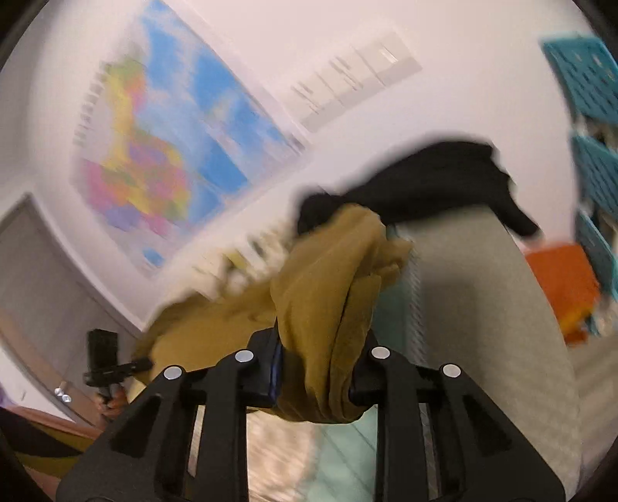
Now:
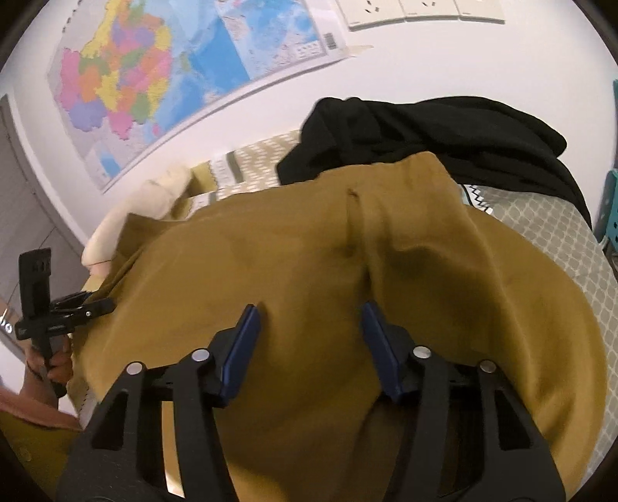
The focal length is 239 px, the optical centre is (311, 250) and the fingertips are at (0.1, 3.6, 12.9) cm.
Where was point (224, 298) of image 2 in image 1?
[257, 326]
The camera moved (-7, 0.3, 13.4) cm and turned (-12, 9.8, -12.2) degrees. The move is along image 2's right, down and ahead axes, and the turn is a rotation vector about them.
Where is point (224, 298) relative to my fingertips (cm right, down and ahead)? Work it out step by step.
Match in image 1: (257, 326)
Lens distortion: too large to triangulate
Estimated depth ≈ 13.6 cm
Right of the camera ≈ -5.3 cm
Down from the camera ≈ 2.9 cm
Offset = (right, down, depth) − fingertips = (-5.3, 2.9, 13.6) − (0.1, 3.6, 12.9) = (-5.4, -0.7, 0.7) cm
Between the fingers? no
